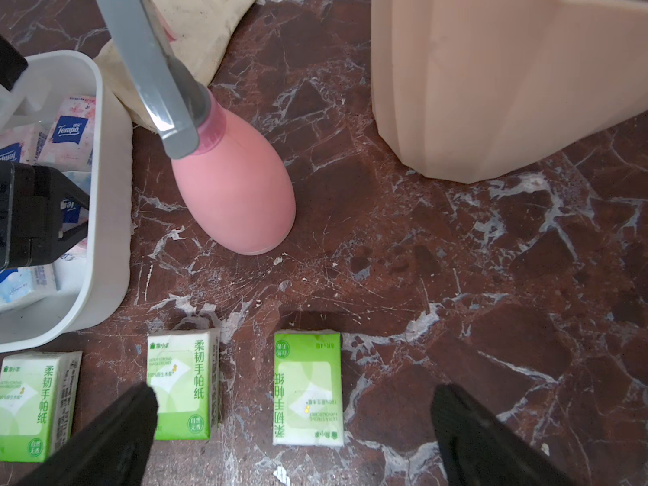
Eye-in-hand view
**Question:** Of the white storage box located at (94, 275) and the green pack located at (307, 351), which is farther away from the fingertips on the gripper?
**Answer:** The white storage box.

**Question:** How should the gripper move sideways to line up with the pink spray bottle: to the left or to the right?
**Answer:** Left.

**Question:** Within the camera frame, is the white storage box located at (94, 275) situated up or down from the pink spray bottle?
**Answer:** Down.

